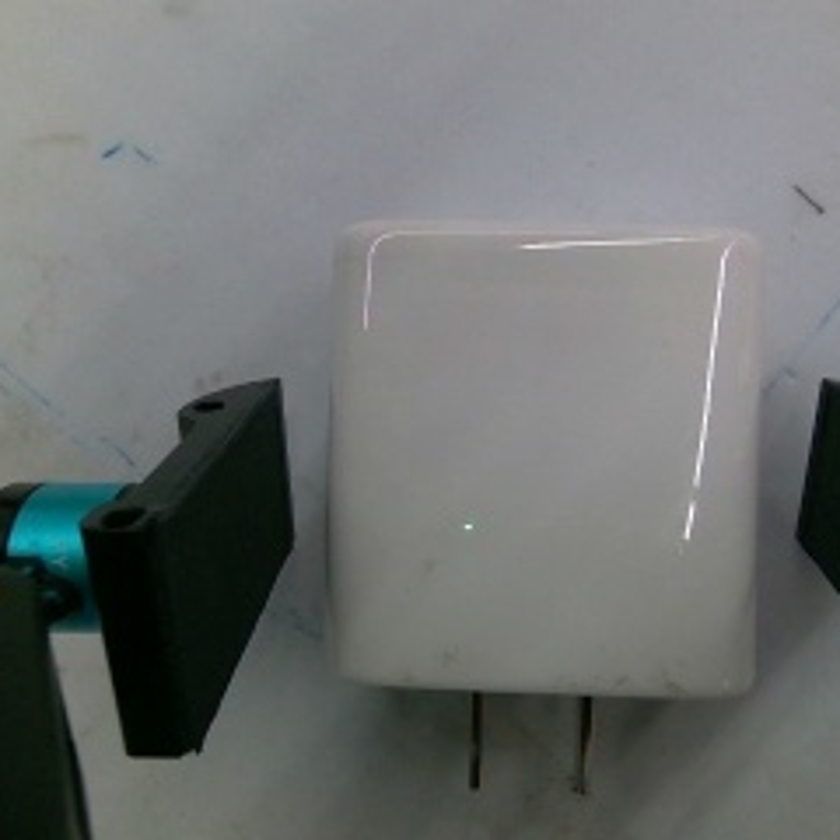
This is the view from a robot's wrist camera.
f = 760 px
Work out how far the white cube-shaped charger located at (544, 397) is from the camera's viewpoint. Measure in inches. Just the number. 3.2
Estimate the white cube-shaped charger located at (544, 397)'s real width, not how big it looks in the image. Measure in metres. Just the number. 0.045
